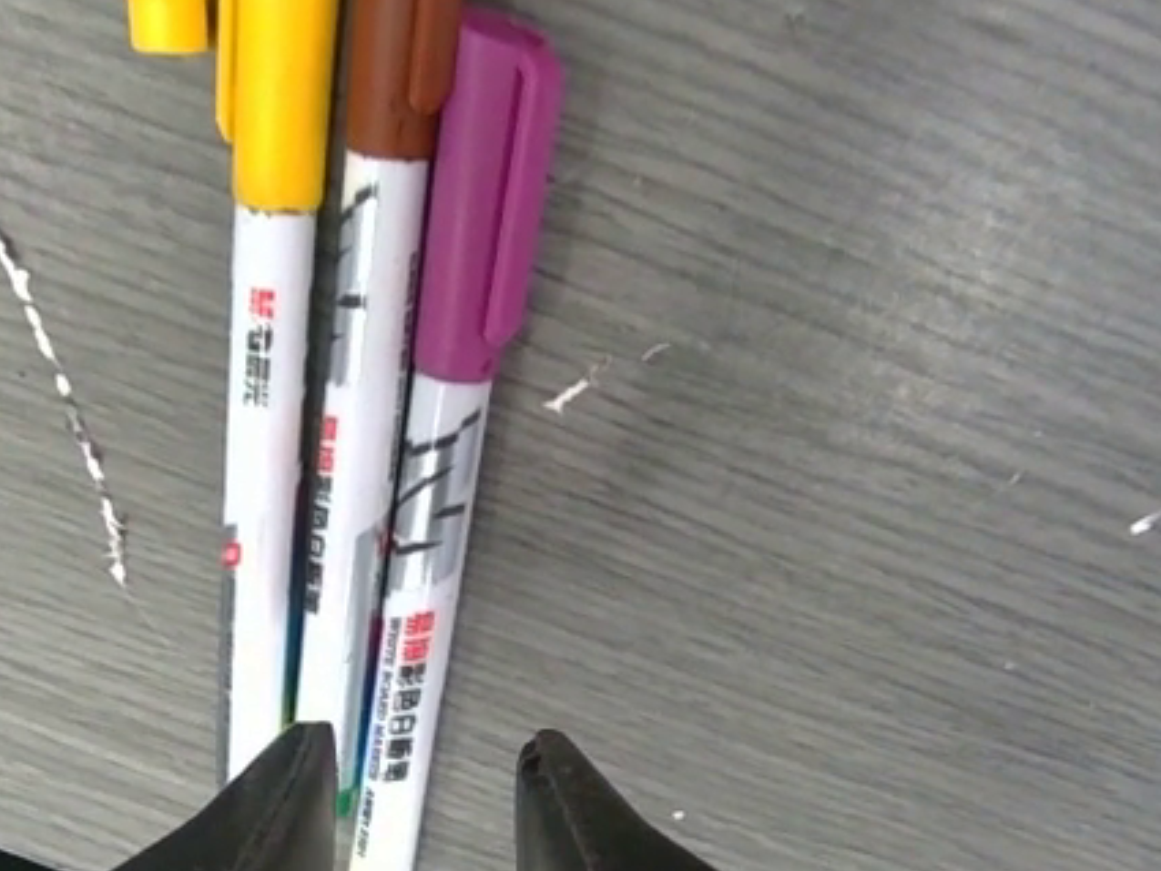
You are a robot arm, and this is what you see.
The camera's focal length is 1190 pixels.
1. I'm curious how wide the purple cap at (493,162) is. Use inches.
0.5 inches
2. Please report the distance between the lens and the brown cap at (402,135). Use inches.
5.3 inches
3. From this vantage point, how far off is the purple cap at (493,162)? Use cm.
13.5 centimetres
